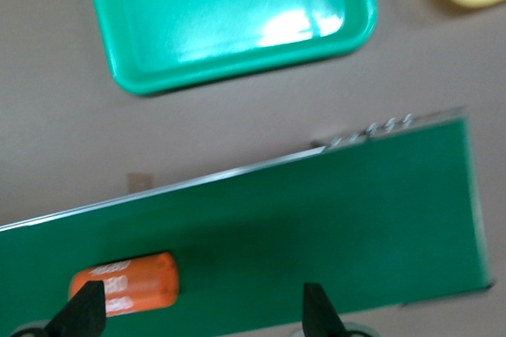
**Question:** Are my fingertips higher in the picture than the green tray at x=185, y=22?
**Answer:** no

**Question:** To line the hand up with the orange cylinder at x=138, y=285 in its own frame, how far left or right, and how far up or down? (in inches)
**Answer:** 2.4 in to the left / 1.8 in down

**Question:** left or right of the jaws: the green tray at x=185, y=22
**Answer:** left

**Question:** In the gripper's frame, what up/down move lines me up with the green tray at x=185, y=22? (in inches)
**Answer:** 7.3 in up

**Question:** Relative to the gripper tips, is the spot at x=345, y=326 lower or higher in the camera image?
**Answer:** lower

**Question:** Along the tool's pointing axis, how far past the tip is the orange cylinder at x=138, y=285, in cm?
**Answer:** 10.4 cm

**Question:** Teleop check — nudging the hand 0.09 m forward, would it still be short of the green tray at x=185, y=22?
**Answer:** yes

